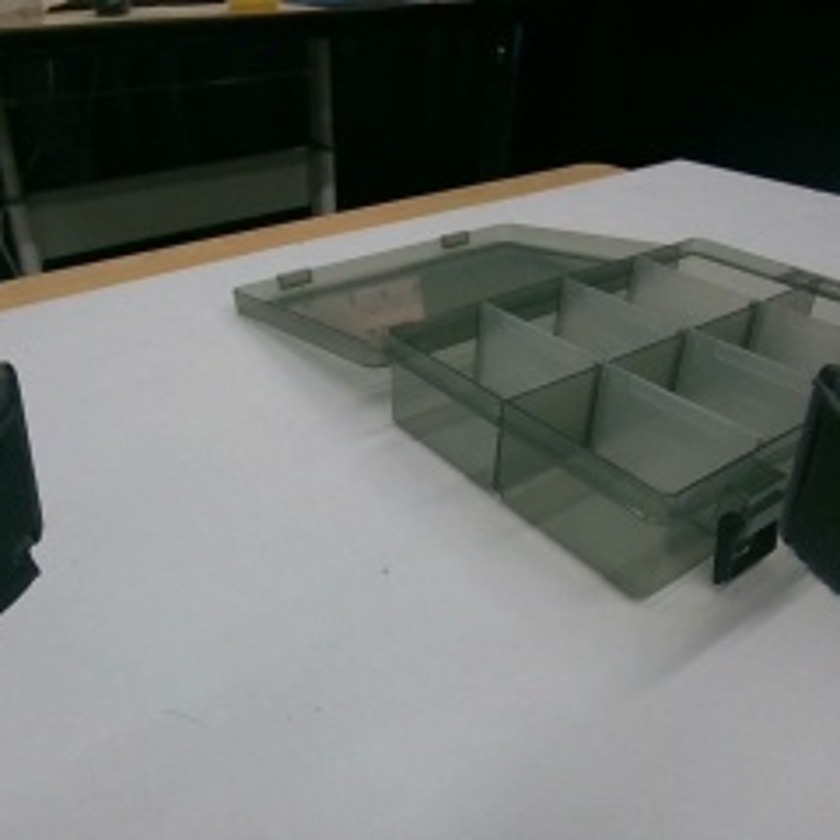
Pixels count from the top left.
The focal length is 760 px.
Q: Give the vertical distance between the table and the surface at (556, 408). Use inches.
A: It's 1.3 inches up.
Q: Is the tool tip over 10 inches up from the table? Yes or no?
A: no
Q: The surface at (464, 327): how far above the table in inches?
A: It's 1.4 inches up.
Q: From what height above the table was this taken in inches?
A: The camera is at 6.4 inches.
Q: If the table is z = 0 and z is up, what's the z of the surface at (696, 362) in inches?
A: It's 1.4 inches up.
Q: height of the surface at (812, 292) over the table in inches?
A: It's 1.6 inches up.
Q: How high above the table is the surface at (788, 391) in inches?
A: It's 1.4 inches up.
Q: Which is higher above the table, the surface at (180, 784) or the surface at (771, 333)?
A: The surface at (771, 333) is higher.
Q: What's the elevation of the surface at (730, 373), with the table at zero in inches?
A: It's 1.4 inches up.
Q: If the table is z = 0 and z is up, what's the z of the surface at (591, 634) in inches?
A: It's 0.0 inches up.
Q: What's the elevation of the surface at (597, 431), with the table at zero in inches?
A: Its height is 0.7 inches.
